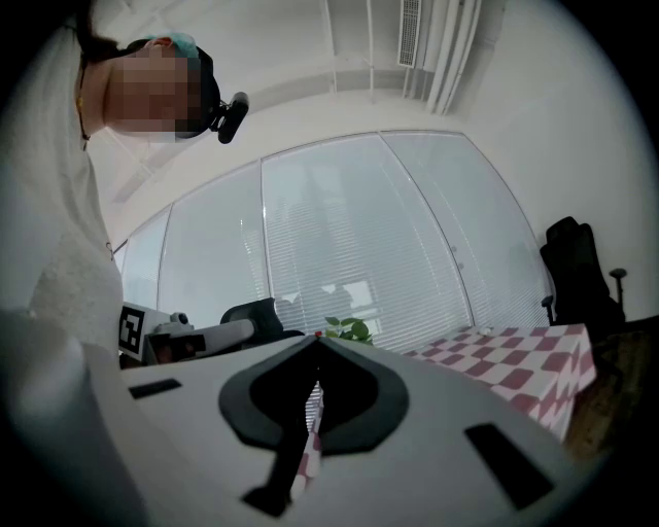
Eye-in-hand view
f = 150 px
From this vantage point, how far off is pixel (x=300, y=274)? [cm] Tell me briefly.
Around 86.7 cm.

Is pixel (x=369, y=310) more distant from the camera than 200 cm? Reply YES or NO.
NO.

Looking at this photo, what's the depth of pixel (x=380, y=259)? [cm] Answer in a sentence.
The depth is 83.0 cm.

Looking at this photo, is pixel (x=430, y=274) farther from the camera than pixel (x=343, y=139)? Reply YES or NO.
NO.

Which one's further back, pixel (x=340, y=164) or pixel (x=428, y=226)? Answer in a sentence.
Pixel (x=340, y=164), it's more distant.

